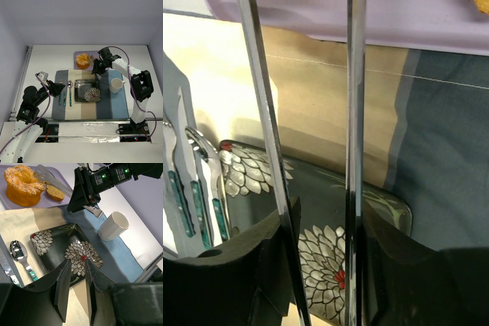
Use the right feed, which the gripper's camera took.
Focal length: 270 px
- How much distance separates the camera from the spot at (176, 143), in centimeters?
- 32.9 centimeters
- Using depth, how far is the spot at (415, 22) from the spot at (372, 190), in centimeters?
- 11.4 centimeters
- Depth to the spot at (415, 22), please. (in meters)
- 0.154 meters
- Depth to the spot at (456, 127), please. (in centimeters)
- 15.8 centimeters
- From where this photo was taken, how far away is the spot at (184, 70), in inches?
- 10.3 inches
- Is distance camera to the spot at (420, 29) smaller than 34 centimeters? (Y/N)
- Y
